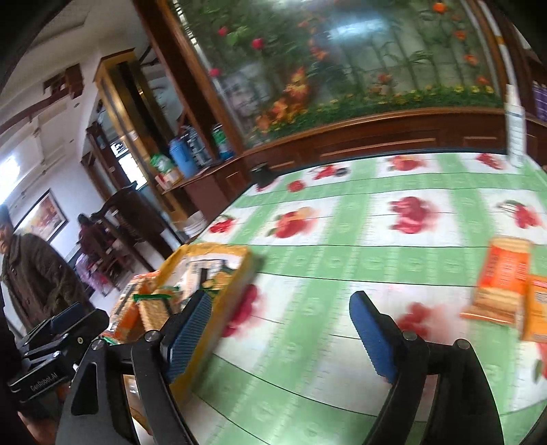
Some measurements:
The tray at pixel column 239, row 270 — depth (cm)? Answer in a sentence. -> The scene depth at the tray at pixel column 239, row 270 is 27.3 cm.
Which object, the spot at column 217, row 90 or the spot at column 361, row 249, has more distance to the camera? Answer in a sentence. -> As for the spot at column 217, row 90 and the spot at column 361, row 249, the farther away is the spot at column 217, row 90.
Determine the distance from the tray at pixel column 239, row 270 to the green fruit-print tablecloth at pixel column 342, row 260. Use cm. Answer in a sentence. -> A straight line from the tray at pixel column 239, row 270 to the green fruit-print tablecloth at pixel column 342, row 260 would be 13.4 cm long.
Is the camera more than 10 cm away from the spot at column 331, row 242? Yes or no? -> Yes.
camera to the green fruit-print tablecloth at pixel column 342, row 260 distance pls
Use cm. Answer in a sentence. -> The image puts the green fruit-print tablecloth at pixel column 342, row 260 at a depth of 25.7 cm.
